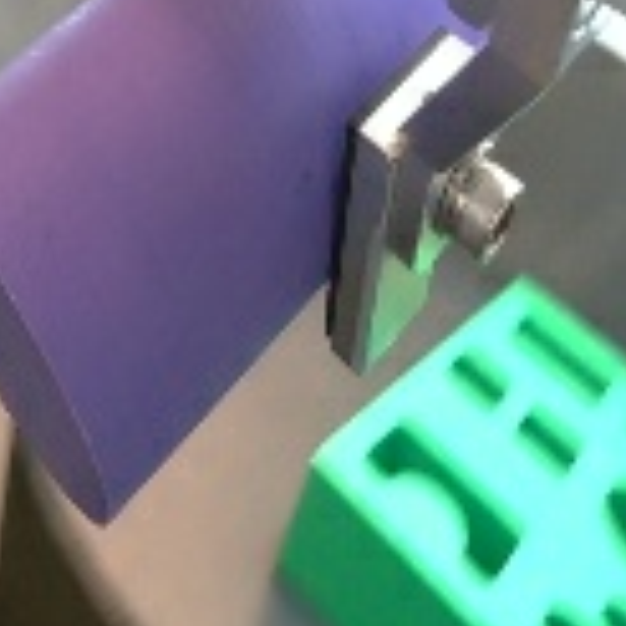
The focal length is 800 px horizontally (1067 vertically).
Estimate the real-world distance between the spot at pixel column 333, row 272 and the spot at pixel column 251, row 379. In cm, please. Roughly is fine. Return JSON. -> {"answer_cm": 29}
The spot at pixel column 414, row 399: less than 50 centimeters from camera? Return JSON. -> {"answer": true}
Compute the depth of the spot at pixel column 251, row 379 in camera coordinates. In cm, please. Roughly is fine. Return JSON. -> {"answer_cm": 42}
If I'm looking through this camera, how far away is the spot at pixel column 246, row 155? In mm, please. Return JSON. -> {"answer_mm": 118}
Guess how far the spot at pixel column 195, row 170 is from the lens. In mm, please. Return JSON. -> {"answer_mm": 115}
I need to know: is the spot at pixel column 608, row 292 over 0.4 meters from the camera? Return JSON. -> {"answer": true}
